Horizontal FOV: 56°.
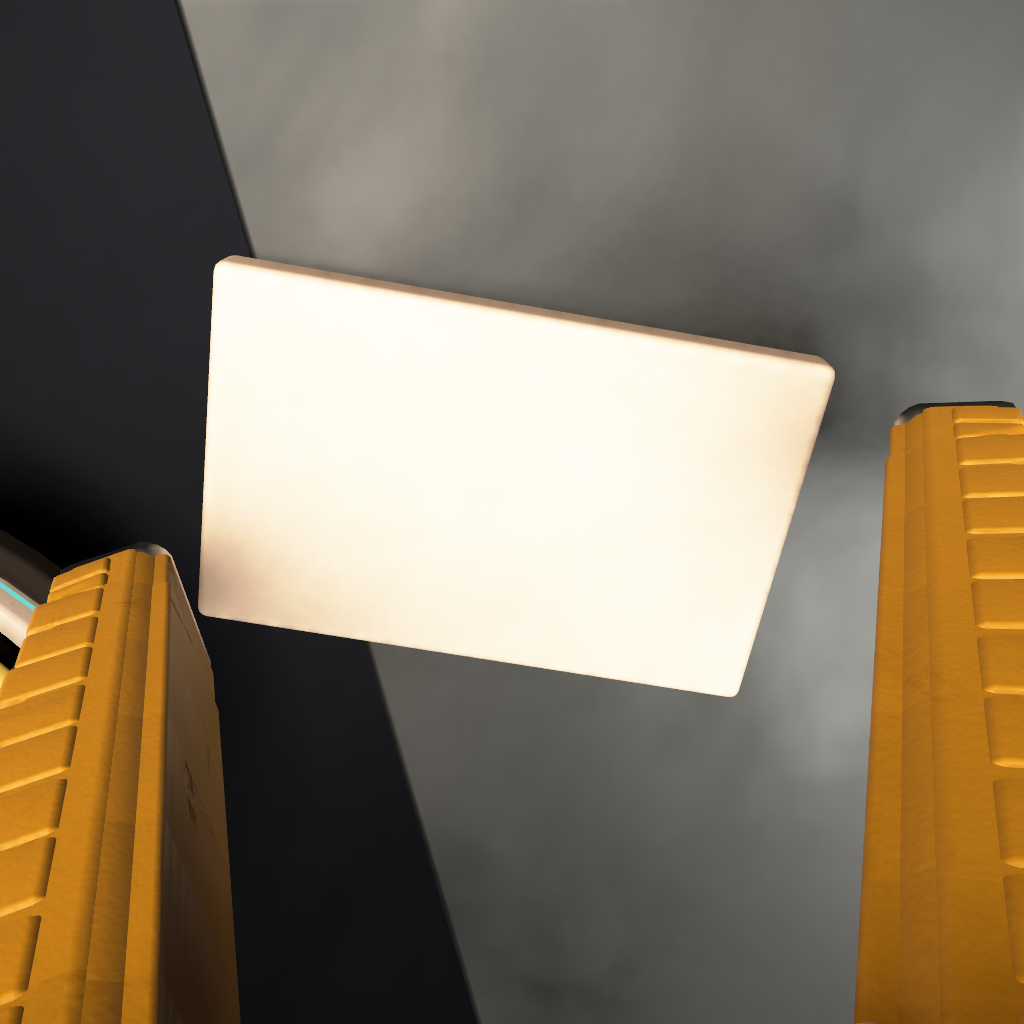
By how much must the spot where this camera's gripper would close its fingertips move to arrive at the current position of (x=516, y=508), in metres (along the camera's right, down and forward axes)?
(-0.002, -0.007, 0.011)

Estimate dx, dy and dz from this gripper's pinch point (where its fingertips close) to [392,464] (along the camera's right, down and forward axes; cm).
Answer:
(-2.5, -1.5, 0.8)

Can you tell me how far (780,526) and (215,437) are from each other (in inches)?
4.15

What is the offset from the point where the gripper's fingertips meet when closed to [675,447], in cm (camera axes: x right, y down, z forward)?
(2.6, -1.8, 0.6)

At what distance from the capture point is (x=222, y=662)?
93.0cm

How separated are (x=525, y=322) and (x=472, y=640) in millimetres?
64

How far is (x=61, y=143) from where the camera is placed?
0.749 m

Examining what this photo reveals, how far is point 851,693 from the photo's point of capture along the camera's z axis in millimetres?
205

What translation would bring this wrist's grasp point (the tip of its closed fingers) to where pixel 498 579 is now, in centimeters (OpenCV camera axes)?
(-0.6, 0.7, 1.7)

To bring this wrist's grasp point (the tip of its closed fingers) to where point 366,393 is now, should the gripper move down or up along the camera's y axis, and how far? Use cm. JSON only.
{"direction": "up", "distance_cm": 2.7}

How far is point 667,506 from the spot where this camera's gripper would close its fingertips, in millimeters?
28

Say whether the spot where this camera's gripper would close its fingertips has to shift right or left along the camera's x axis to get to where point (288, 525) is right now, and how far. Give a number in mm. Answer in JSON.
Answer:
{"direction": "left", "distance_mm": 45}

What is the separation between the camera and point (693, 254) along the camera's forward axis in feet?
0.559

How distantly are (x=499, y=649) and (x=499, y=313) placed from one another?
6.7 centimetres

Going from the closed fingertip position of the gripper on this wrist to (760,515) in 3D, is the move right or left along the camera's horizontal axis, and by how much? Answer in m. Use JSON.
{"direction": "right", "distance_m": 0.043}

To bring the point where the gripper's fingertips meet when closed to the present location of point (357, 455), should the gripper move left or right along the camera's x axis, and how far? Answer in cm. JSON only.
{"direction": "left", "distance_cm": 3.2}

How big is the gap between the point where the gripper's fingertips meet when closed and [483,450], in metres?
0.021

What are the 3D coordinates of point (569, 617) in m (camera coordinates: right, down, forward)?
(0.011, 0.021, 0.188)

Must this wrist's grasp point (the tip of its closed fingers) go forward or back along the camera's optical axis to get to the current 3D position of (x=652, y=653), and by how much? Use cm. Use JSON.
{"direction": "forward", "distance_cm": 2.2}

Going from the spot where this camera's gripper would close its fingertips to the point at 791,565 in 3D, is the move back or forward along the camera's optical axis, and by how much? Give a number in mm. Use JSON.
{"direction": "forward", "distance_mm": 25}
